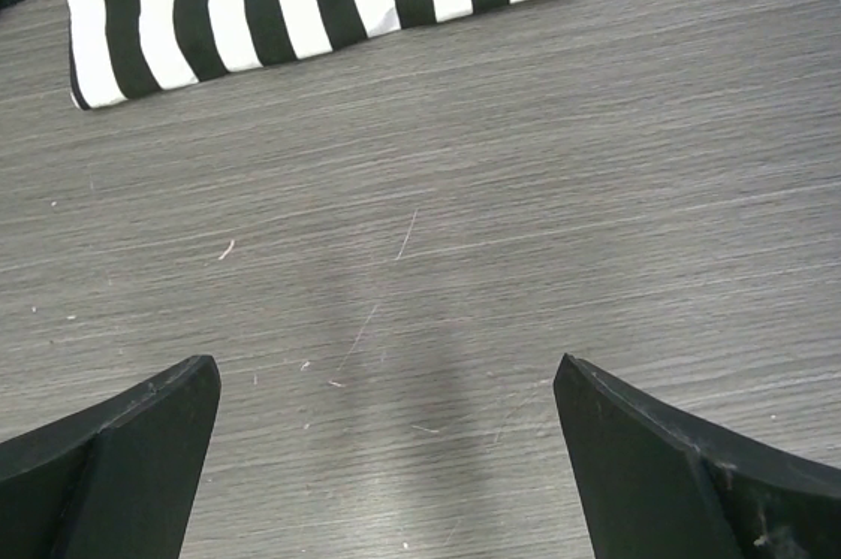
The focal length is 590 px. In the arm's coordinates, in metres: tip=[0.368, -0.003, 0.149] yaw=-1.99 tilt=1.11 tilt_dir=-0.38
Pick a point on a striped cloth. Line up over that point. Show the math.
Striped cloth: pixel (172, 9)
Spot straight below the gripper: (411, 401)
Error right in the image ≈ -0.124 m
Error up in the image ≈ 0.204 m
Image right, in the arm's axes = (cos(yaw), sin(yaw)) = (cos(-1.99), sin(-1.99)) = (-0.407, -0.913)
Image up, in the arm's axes = (-sin(yaw), cos(yaw)) = (0.913, -0.407)
Move = error right · image right + error up · image up = -0.124 · (-0.407, -0.913) + 0.204 · (0.913, -0.407) = (0.237, 0.030) m
New position = tip + move = (0.368, -0.003) + (0.237, 0.030) = (0.605, 0.027) m
Length of the move = √(0.237² + 0.030²) = 0.239 m
Lined up to begin with (within 0.02 m)? 0.239 ≥ 0.02, so no
